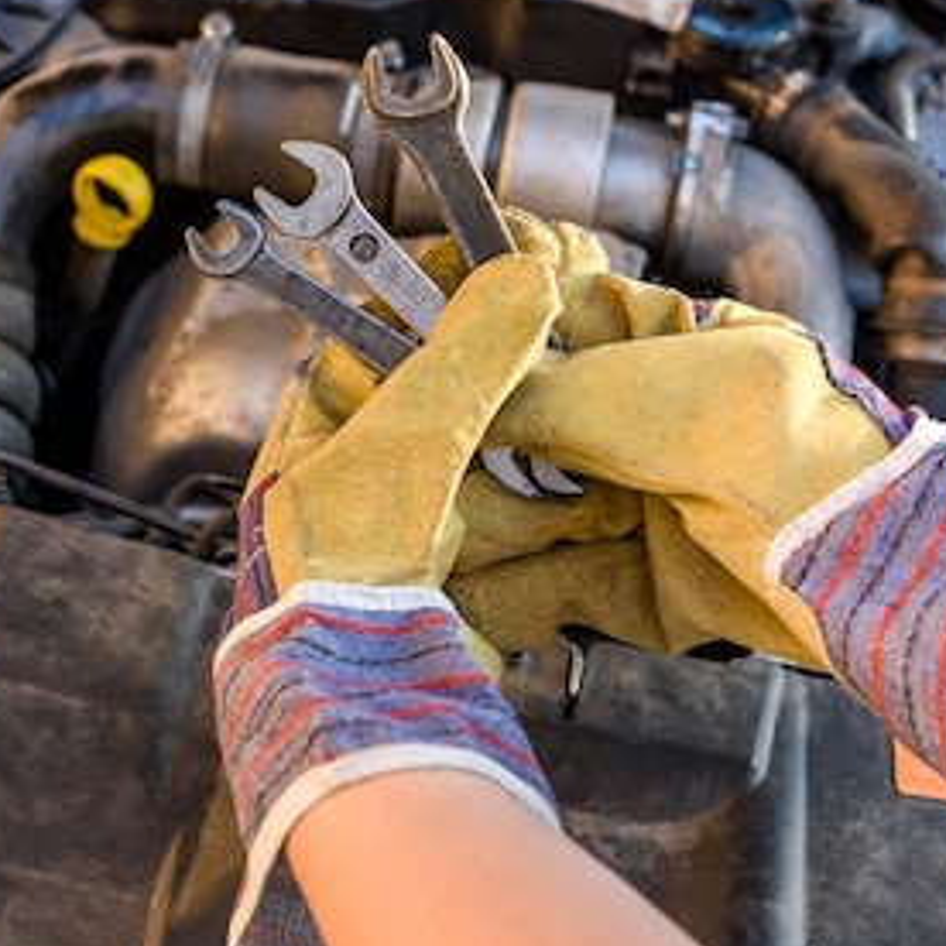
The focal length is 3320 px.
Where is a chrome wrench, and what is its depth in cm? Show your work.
Location: (385, 279)
Opposite edges: (282, 145), (563, 495)
Size in pixels = sqrt((563 - 282)**2 + (495 - 145)**2) = 449 px
True size ~ 14.9 cm
Distance from the camera = focal length * true size / size in pixels = 3320 * 14.9 / 449 = 110.2 cm
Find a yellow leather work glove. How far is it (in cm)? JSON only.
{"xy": [365, 604], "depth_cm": 101.7}
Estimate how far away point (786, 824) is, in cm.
115.0
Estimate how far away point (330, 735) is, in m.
0.97
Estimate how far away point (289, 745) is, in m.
0.98
